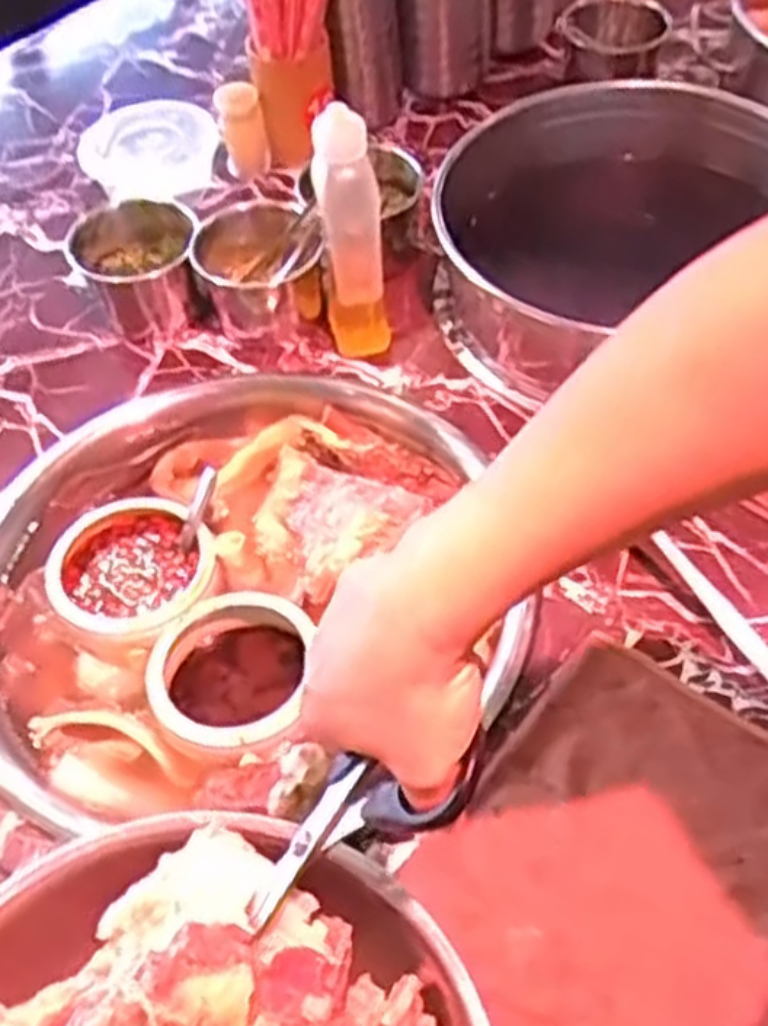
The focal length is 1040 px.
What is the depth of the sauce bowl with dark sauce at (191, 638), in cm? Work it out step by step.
Opposite edges: (225, 593), (225, 763)
True span ≈ 12.3 cm
Span in pixels = 763 - 593 = 170 px
Distance from the camera = focal length × true span / span in pixels = 1040 × 12.3 / 170 = 75.2 cm
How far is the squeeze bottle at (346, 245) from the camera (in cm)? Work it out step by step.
Opposite edges: (335, 101), (365, 359)
True span ≈ 21.2 cm
Span in pixels = √((365 - 335)² + (359 - 101)²) = 260 px
Distance from the camera = focal length × true span / span in pixels = 1040 × 21.2 / 260 = 84.8 cm
